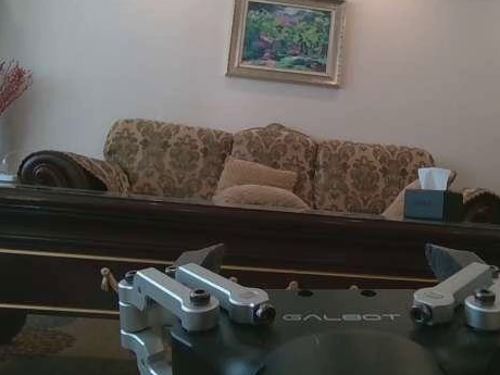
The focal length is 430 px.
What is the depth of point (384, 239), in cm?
76.8
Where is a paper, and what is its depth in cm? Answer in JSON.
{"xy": [433, 178], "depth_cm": 122.6}
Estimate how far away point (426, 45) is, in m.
3.131
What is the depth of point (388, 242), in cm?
77.0
